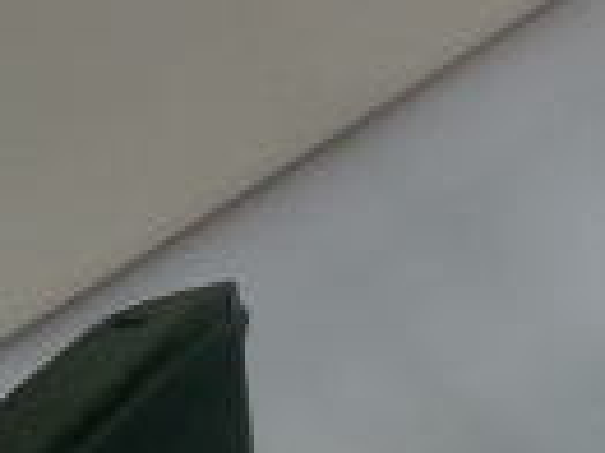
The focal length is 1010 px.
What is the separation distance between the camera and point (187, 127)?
229 millimetres

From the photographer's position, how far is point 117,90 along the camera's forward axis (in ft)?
0.694

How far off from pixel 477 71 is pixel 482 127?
0.021 m

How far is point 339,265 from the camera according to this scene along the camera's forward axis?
248mm

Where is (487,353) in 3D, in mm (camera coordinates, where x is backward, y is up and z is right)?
(-225, -29, 42)

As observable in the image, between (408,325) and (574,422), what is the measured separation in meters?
0.046

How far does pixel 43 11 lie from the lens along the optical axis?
19.2 cm

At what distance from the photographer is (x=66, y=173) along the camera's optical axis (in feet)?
0.720

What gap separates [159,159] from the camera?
0.756 ft

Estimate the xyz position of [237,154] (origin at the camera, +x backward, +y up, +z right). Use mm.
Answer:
(-244, 16, -13)

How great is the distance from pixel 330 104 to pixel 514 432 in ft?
0.299

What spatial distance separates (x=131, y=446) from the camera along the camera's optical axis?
73mm

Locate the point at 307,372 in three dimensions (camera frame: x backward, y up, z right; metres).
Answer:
(-0.232, -0.033, 0.002)

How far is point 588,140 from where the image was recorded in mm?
257

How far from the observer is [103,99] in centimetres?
21.2

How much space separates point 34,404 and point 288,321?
167 mm

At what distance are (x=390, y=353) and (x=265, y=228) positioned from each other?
0.158 feet

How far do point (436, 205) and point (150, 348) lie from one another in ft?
0.597
